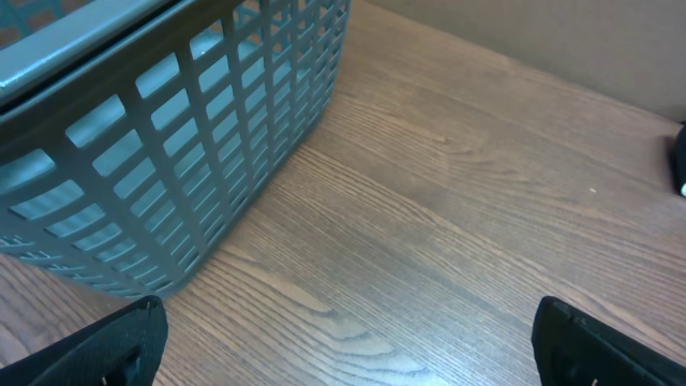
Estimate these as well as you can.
> Give the 3D distance separating the surface at (289, 218) and the surface at (400, 94).
11 inches
> Which is nearer in depth, the surface at (400, 94) or the surface at (409, 341)?
the surface at (409, 341)
> From this vantage point, how far off is the surface at (354, 152)?
18 inches
> How far is it from the surface at (354, 152) over to the surface at (445, 359)?
10 inches
> How far back from the lens is the surface at (280, 171)?
17 inches
